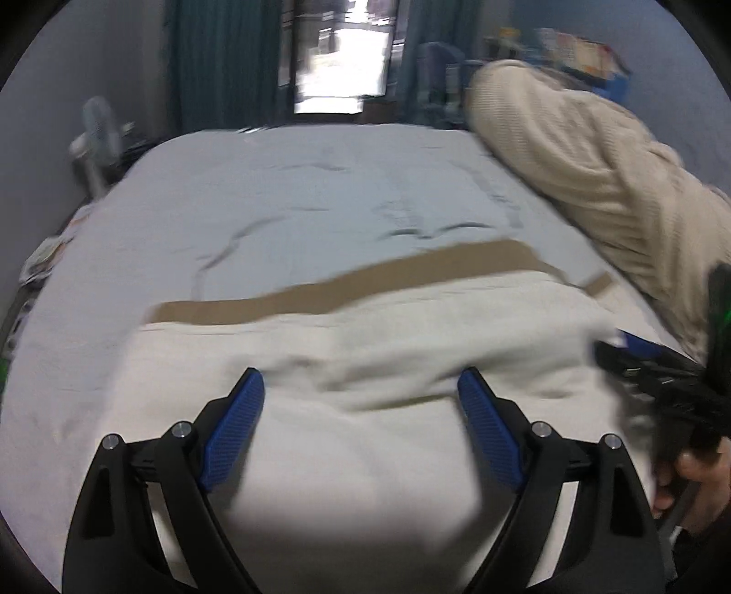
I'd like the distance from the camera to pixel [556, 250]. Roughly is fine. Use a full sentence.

The camera sees pixel [556, 250] at a depth of 437 mm.

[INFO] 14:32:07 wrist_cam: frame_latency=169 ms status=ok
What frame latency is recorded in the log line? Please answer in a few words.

169 ms

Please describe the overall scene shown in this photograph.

The photograph shows a bedroom in which a bed is covered with a pale sheet, with cream-coloured bedding bunched along its right side. In the foreground, black grippers with blue pads are positioned at a white cloth with a brown edge, and a hand is partly visible at the right. A bright opening flanked by dark curtains can be seen in the background, and a fan stands to the left.

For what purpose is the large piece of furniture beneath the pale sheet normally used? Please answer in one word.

Sleeping

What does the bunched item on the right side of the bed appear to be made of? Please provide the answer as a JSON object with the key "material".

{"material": "fabric"}

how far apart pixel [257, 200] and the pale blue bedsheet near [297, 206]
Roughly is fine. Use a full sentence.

Measured in 3D, the distance from pixel [257, 200] to the pale blue bedsheet near [297, 206] is 68 mm.

